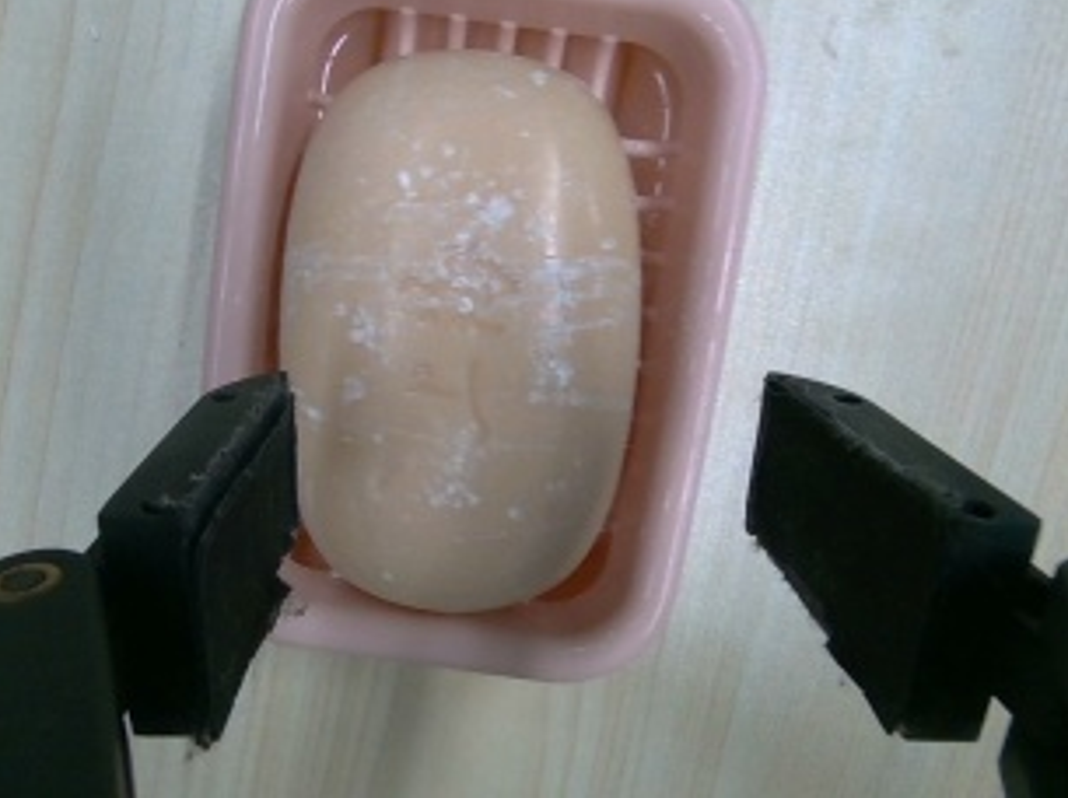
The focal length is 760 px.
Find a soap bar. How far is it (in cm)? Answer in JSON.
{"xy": [460, 292], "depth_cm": 11.4}
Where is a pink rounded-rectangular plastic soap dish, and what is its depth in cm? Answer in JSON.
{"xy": [635, 22], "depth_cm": 12.7}
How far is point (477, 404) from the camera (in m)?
0.115
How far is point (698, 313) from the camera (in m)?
0.125
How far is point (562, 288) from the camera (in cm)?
11.3
